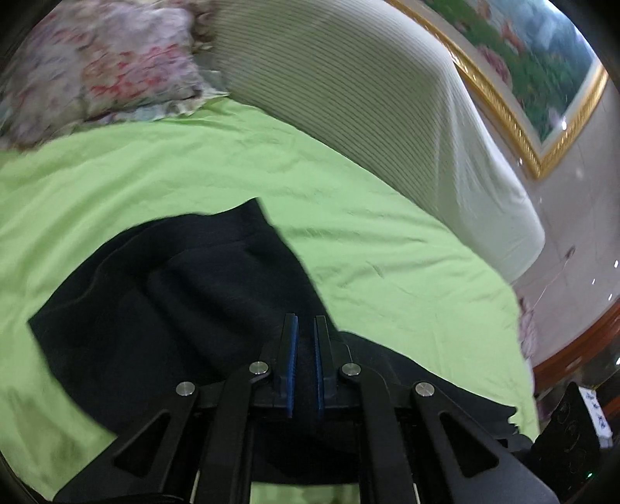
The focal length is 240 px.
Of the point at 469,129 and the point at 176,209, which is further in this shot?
the point at 469,129

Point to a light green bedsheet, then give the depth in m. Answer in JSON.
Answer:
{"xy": [194, 171], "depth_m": 0.283}

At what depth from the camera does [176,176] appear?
26.1 cm

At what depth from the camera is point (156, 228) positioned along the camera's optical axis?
17.2 centimetres

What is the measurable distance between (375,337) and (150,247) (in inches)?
10.98

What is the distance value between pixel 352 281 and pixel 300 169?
21.1 centimetres

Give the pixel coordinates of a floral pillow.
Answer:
(109,66)

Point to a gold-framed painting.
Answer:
(543, 70)

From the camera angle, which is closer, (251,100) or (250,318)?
(250,318)

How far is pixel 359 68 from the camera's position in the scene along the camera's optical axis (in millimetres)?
340

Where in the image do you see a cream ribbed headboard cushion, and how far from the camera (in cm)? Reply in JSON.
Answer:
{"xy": [349, 97], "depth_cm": 38.9}

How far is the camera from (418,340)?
33.2 centimetres

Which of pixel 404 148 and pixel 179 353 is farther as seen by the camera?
pixel 404 148

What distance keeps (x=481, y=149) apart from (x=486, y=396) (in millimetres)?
570

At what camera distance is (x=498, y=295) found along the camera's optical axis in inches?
23.65

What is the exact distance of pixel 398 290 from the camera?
1.228ft

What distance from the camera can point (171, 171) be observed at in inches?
10.31

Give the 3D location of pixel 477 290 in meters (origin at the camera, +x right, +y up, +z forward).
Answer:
(0.469, -0.082, 0.526)

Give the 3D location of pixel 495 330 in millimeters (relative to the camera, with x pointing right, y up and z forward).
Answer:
(526, -192, 488)

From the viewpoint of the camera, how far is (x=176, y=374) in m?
0.133

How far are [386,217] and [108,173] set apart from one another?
0.476 meters
